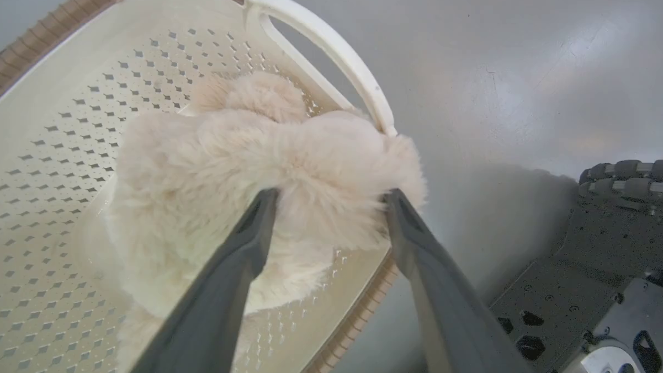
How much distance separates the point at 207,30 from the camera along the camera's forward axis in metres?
0.190

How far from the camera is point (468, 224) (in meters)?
0.365

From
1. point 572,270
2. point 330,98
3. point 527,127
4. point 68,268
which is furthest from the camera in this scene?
point 527,127

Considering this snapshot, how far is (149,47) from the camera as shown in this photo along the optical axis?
0.609 ft

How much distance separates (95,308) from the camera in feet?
0.813

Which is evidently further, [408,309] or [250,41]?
[408,309]

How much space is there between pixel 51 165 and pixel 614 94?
2.334 feet

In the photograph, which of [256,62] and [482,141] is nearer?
[256,62]

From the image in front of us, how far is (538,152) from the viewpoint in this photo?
1.248ft

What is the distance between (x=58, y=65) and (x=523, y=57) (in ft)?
1.645

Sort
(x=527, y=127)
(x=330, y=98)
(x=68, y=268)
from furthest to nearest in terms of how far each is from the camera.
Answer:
(x=527, y=127)
(x=68, y=268)
(x=330, y=98)

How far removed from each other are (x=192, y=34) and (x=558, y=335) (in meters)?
0.414

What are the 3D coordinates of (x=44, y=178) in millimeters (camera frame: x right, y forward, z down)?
(-228, 208, -6)

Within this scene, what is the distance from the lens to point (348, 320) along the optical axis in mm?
162

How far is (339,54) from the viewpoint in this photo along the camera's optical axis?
0.151 m

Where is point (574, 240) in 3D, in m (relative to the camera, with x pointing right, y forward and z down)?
(0.324, 0.346, 0.072)

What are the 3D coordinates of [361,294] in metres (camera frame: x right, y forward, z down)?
(0.018, 0.166, 0.066)

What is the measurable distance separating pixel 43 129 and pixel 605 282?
1.655 feet

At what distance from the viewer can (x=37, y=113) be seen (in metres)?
0.165

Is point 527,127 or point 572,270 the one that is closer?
point 572,270

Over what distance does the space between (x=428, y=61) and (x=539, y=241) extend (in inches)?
11.98

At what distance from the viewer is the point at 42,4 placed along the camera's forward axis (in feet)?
0.744

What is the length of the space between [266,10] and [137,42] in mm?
93
